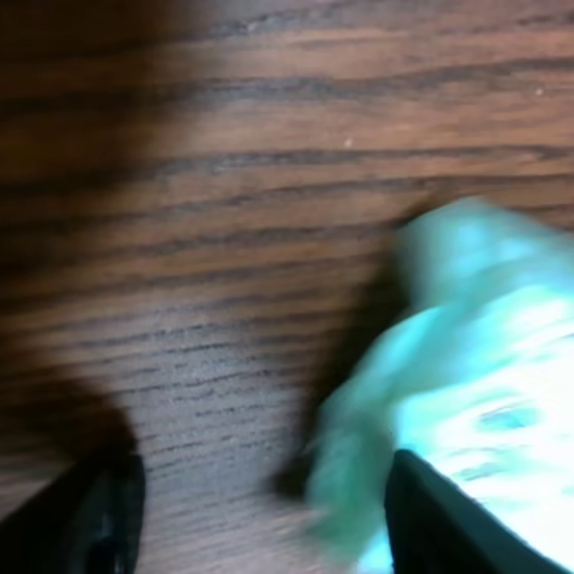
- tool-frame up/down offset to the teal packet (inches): 0.4 up
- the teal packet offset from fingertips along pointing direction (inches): 0.6
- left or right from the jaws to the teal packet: right
